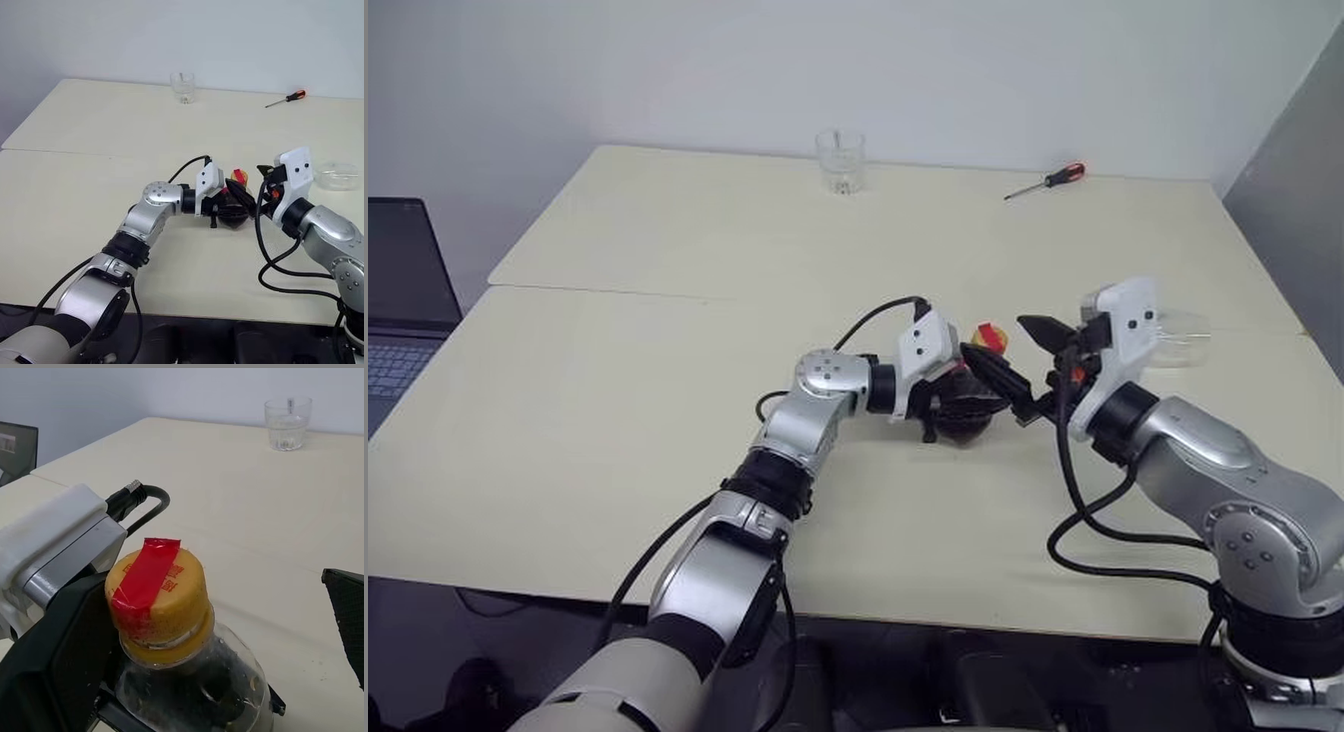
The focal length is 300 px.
(1) Measure pixel x=143, y=668 to the yellow cap at x=157, y=586, straight line.
Solution: 1.4in.
(2) Give me the depth of pixel x=30, y=535.
Solution: 3.7in.
(3) How far off is the yellow cap at x=157, y=586 from whoever took this picture?
Solution: 3.1in.
(4) So how far away from us is pixel x=8, y=532 in this picture?
Solution: 3.7in.
(5) Estimate how far from the lens pixel x=44, y=555 is.
Solution: 3.8in.
(6) How long would a straight line from pixel x=44, y=555 to pixel x=8, y=532 be?
Solution: 0.5in.
(7) When you look at this picture and think about how far things are from the camera, which would you say is nearer, pixel x=292, y=559 or pixel x=102, y=546?
Solution: Pixel x=102, y=546.
(8) What distance is pixel x=143, y=668 from the camera at?
Solution: 3.9in.
